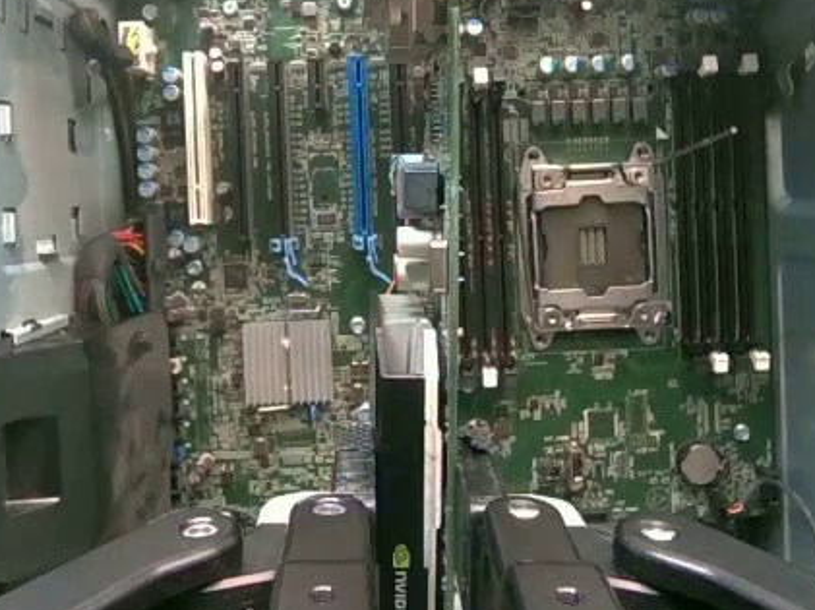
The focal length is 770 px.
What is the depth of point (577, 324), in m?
0.386
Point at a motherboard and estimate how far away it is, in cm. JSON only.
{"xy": [603, 86], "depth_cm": 38.9}
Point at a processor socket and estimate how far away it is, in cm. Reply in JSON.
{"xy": [595, 217], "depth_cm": 38.7}
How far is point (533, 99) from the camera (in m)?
0.389
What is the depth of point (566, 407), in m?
0.390
